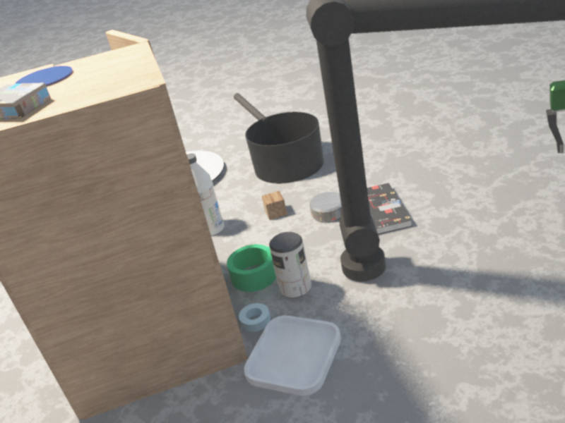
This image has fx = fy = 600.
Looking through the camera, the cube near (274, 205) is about 143.0cm away.
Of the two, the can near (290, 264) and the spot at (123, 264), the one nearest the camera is the spot at (123, 264).
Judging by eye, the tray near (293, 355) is 106.6cm from the camera.
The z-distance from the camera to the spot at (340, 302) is 116.4cm.
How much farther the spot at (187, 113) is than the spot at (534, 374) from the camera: 116.0cm.
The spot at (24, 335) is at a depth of 125.0cm.
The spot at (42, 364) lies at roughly 116.9cm from the camera.
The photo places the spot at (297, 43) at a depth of 254.2cm.
